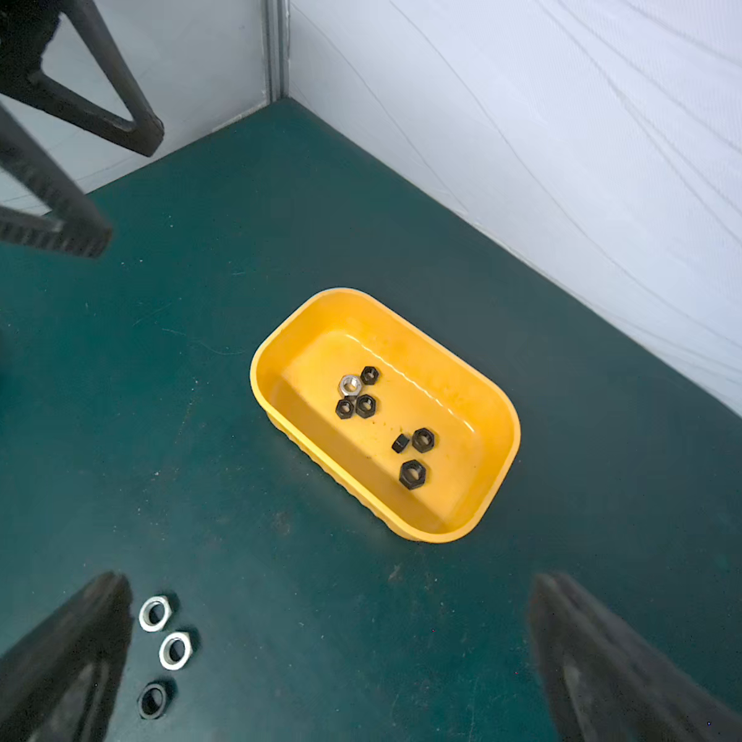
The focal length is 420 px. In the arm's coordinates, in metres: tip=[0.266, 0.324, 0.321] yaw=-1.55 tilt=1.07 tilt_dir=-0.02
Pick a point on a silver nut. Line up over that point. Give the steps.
Silver nut: pixel (349, 384)
Where the gripper would land: (296, 649)
Gap right in the image ~ 0.050 m
Gap up in the image ~ 0.239 m
Image right, in the arm's axes = (cos(yaw), sin(yaw)) = (cos(-1.55), sin(-1.55)) = (0.021, -1.000)
Image up, in the arm's axes = (-sin(yaw), cos(yaw)) = (1.000, 0.021)
Move = gap right * image right + gap up * image up = 0.050 * (0.021, -1.000) + 0.239 * (1.000, 0.021) = (0.240, -0.045) m
Target = tip + move = (0.266, 0.324) + (0.240, -0.045) = (0.506, 0.279) m
Length of the move = sqrt(0.240**2 + (-0.045)**2) = 0.244 m
Lined up before moving (within 0.02 m)? 0.244 >= 0.02, so no
